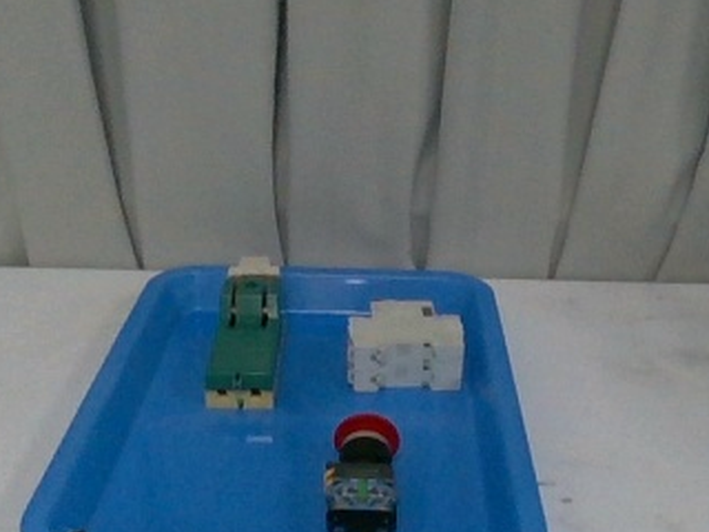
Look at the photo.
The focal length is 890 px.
Straight-line distance, the spot at pixel (x=521, y=178) to the button located at (x=366, y=475): 12.4 inches.
Relative to the camera, the spot at pixel (x=521, y=178) sits at a depth of 27.1 inches.
Out of the button located at (x=366, y=475) and the spot at pixel (x=382, y=377), closest to the camera is the button located at (x=366, y=475).
The depth at the spot at pixel (x=3, y=34) is 24.8 inches.
